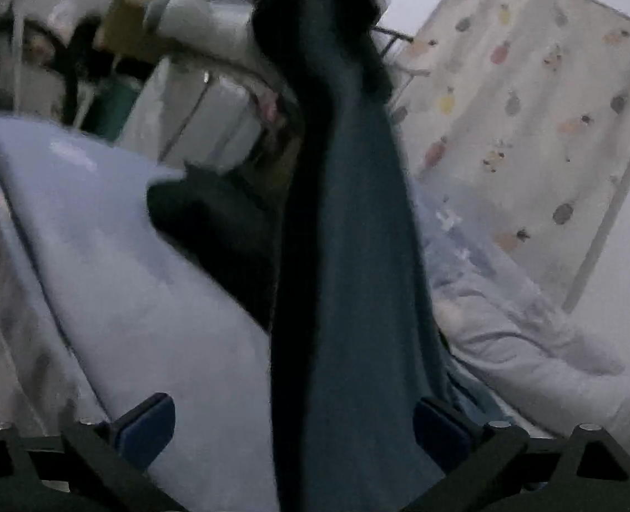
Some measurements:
Query: closer one? the surface at (519, 18) / the surface at (32, 476)
Result: surface at (32, 476)
Query: What is the depth value of the surface at (623, 461) (cm)? Digits only.
Result: 6.2
Query: The surface at (497, 22) is how far from the camera (cm)? Digits only.
Result: 86.7
Query: 200cm: is the surface at (482, 136) farther than that from the camera? (yes/no)
Result: No.
Query: So is the surface at (577, 506) further from the camera than 3cm, would you say? (yes/no)
Result: Yes.
Query: Are the camera and the surface at (29, 477) separated by more than 3cm? (yes/no)
Result: Yes.
